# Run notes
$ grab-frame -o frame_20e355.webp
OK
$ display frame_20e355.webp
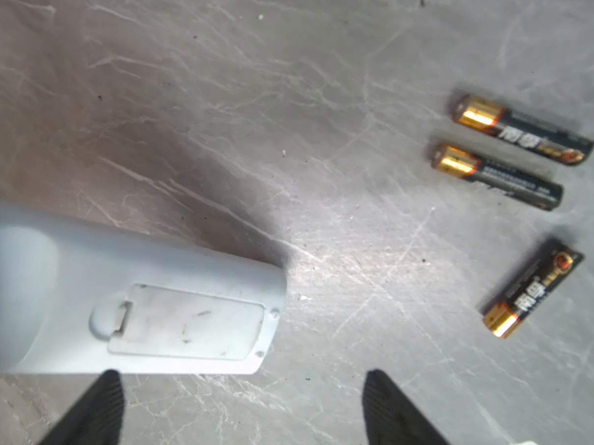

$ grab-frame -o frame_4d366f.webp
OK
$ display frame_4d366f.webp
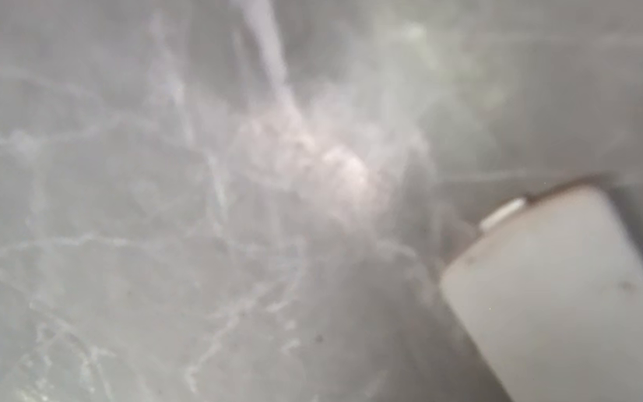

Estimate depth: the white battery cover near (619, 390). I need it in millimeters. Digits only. 63
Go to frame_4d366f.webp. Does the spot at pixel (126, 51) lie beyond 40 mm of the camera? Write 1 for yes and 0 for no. 1
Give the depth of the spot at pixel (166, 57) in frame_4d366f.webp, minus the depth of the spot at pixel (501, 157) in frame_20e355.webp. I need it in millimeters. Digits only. -61
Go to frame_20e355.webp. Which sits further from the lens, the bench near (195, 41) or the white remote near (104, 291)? bench
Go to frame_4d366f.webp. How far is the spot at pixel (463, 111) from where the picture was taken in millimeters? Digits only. 64
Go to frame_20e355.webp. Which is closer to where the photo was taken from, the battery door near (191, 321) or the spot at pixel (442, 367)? battery door near (191, 321)
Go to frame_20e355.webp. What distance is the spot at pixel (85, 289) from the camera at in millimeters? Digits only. 99
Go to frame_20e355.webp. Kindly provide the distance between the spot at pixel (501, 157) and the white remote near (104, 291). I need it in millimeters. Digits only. 152
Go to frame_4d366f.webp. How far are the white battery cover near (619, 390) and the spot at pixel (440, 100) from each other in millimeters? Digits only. 44
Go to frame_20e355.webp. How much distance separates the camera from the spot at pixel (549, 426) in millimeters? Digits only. 182
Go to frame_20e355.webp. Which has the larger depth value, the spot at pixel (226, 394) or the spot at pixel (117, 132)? spot at pixel (226, 394)
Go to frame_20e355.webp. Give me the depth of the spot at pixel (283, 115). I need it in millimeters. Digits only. 141
